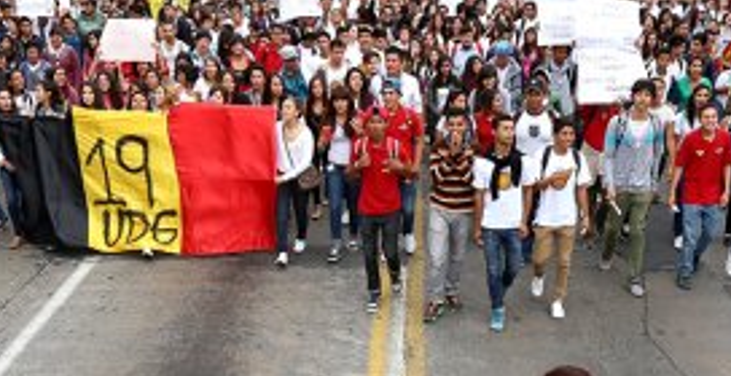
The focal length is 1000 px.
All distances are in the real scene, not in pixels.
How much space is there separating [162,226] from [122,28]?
434 cm

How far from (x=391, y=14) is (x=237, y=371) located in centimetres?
1087

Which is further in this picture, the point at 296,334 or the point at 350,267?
the point at 350,267

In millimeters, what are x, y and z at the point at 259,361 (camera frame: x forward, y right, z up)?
(6994, -750, -1230)

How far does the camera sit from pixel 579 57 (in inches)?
390

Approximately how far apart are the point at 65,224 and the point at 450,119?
4161mm

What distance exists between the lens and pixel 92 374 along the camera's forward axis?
6.85 metres

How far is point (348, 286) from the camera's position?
8516 millimetres

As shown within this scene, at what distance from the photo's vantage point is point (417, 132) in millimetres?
8747

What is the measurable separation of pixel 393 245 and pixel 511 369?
160 cm

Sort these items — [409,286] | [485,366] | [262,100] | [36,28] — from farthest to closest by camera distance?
[36,28] → [262,100] → [409,286] → [485,366]

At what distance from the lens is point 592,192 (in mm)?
10461

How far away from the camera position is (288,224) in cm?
913

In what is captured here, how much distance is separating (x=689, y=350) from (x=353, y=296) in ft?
8.88

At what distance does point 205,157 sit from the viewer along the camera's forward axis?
30.0 ft

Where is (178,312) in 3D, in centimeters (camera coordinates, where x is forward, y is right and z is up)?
(796, -150, -101)

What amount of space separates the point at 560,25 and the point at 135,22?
5.29 m

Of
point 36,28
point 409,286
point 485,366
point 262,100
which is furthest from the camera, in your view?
point 36,28

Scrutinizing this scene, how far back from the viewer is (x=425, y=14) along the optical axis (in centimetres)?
1606

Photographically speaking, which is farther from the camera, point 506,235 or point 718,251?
point 718,251

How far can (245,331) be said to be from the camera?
7542 mm

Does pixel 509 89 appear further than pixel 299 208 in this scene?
Yes

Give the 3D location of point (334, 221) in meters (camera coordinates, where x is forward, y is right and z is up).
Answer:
(9.16, -0.28, -0.32)
